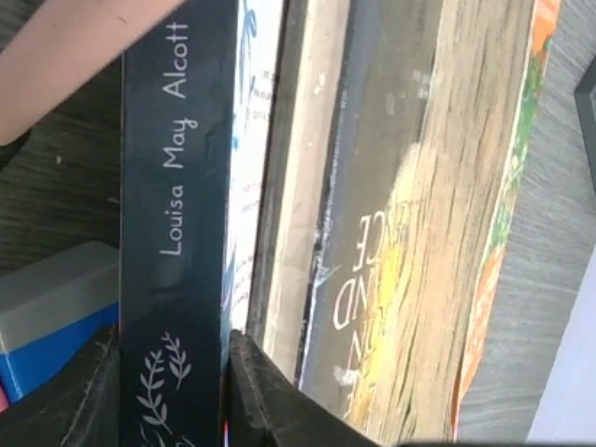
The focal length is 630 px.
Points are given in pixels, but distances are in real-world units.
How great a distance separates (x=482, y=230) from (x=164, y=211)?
0.15m

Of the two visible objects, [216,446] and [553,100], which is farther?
[553,100]

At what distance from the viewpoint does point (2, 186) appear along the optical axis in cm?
15.4

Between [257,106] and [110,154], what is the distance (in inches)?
2.43

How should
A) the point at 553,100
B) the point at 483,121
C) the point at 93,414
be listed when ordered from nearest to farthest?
the point at 93,414, the point at 483,121, the point at 553,100

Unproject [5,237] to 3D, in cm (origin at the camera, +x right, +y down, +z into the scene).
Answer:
(-7.8, 0.3, 15.7)

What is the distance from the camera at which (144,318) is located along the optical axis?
0.389ft

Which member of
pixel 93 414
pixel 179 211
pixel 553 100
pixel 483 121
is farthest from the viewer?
pixel 553 100

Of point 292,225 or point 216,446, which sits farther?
point 292,225

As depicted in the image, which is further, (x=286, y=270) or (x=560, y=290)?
(x=560, y=290)

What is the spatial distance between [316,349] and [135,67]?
93 millimetres

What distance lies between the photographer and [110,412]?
11.5 centimetres

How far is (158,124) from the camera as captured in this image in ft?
0.38

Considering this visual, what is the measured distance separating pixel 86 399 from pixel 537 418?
1.589 feet

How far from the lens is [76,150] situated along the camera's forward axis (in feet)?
0.55

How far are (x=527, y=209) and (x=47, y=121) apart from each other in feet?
1.02

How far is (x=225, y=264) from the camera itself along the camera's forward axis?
0.12 meters

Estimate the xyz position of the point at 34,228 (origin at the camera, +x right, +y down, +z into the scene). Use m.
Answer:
(-0.072, 0.001, 0.163)

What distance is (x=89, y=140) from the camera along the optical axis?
0.17 meters

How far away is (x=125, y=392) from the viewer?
0.12m

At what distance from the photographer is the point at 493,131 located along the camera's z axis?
0.23 m

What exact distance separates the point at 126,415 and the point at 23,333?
43mm

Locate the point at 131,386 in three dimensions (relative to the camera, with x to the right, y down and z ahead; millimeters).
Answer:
(-33, 32, 119)
